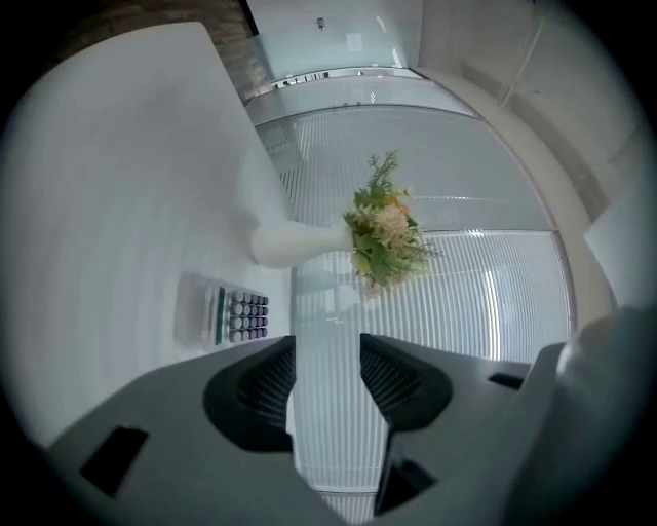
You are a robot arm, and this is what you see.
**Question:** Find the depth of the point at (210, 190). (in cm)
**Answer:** 20.9 centimetres

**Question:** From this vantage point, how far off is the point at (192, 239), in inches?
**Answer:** 7.1 inches

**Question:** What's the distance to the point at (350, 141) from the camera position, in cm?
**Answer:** 68.8 centimetres

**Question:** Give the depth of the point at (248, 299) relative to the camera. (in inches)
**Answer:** 8.9 inches

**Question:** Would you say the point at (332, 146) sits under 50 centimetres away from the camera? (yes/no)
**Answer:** No

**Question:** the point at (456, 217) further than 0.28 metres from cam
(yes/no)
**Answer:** Yes

